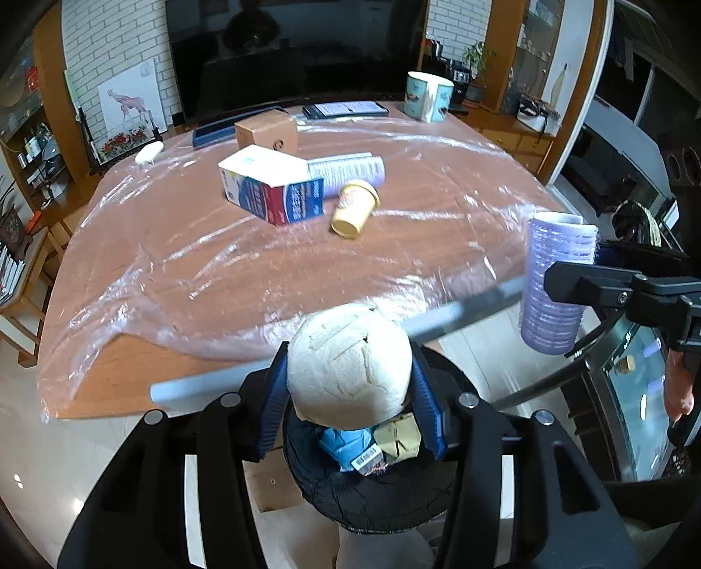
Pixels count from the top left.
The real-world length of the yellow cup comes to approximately 2.0 inches.
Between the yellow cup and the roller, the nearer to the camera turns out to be the roller.
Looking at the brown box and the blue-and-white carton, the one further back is the brown box.
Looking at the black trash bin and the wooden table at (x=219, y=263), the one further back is the black trash bin.
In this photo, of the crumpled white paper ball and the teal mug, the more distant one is the teal mug.
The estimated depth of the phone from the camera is 15.5 inches.
